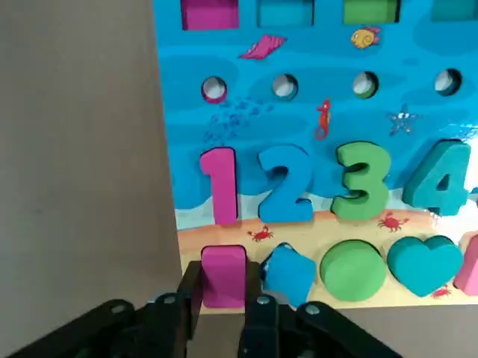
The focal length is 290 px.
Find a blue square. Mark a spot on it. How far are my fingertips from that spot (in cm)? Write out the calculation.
Where the fingertips would meet: at (224, 277), depth ~ 15.6 cm
Blue square: at (291, 274), depth ~ 13.7 cm
Forward = object depth - fingertip depth = 13.7 - 15.6 = -1.9 cm
Right of the fingertips ~ 3.3 cm
Down from the fingertips ~ -0.7 cm
Distance = sqrt(forward**2 + right**2 + down**2) = sqrt((-1.9)**2 + 3.3**2 + (-0.7)**2) = 3.9 cm
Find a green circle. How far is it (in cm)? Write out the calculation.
Location: (352, 266)
Edge pixels: (326, 288), (379, 253)
Size in pixels = sqrt((379 - 326)**2 + (288 - 253)**2) = 64 px
Actual size ~ 2.9 cm
Depth = focal length * actual size / size in pixels = 290 * 2.9 / 64 = 13.1 cm
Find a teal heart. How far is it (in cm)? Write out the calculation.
Location: (423, 266)
Edge pixels: (401, 283), (446, 237)
Size in pixels = sqrt((446 - 401)**2 + (283 - 237)**2) = 64 px
Actual size ~ 3.0 cm
Depth = focal length * actual size / size in pixels = 290 * 3.0 / 64 = 13.6 cm
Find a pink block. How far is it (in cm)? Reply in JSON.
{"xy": [222, 262], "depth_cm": 13.8}
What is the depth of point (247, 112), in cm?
12.1
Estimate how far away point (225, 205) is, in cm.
13.0
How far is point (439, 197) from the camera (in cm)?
12.5
